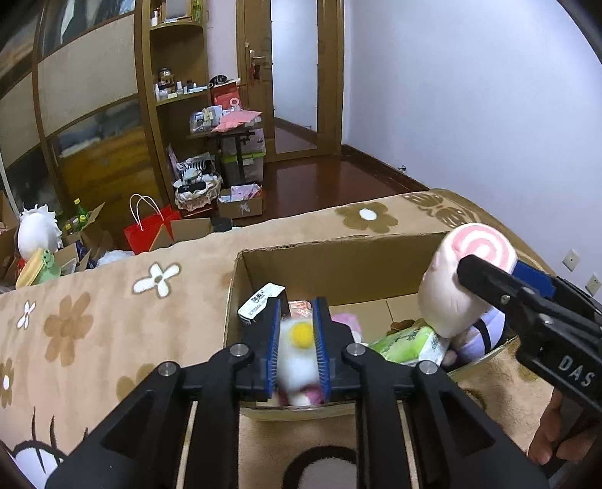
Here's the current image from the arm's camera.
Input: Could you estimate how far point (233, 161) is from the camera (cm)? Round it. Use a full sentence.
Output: Seen from the camera, point (233, 161) lies at a depth of 143 centimetres.
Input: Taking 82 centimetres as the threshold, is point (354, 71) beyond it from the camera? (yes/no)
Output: yes
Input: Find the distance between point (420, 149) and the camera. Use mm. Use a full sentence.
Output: Point (420, 149) sits 1376 millimetres from the camera.
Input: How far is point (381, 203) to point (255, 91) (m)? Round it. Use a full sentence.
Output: distance from point (381, 203) to point (255, 91) is roughly 1.59 metres
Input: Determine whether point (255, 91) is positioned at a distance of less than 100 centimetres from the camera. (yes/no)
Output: no
